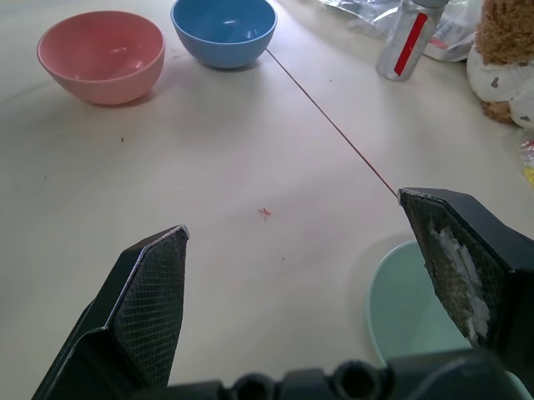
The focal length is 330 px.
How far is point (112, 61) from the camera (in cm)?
39.8
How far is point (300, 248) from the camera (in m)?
0.29
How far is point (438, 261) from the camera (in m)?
0.08
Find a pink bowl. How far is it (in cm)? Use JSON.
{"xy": [99, 56], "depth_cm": 39.0}
